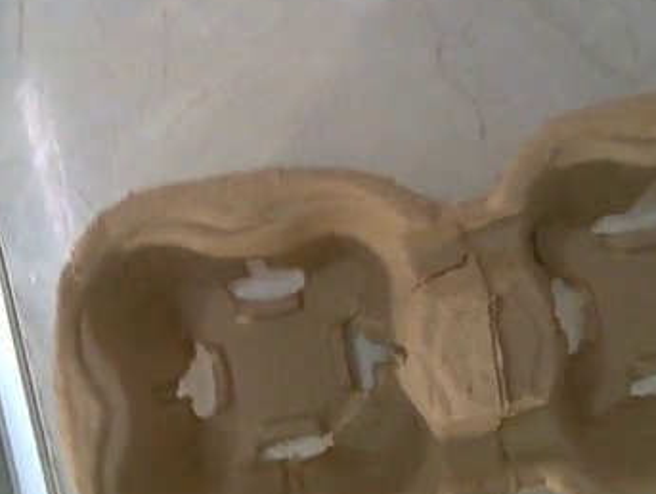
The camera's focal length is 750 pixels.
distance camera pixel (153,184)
Approx. 0.230 m.

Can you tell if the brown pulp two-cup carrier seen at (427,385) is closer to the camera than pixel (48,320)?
Yes.

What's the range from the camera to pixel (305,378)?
Approx. 0.221 m.

